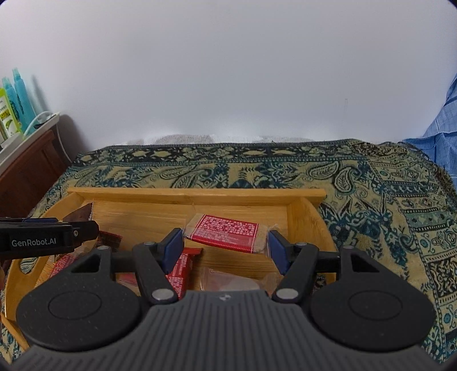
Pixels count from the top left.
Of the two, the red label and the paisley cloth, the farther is the paisley cloth.
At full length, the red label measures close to 4.4 cm.
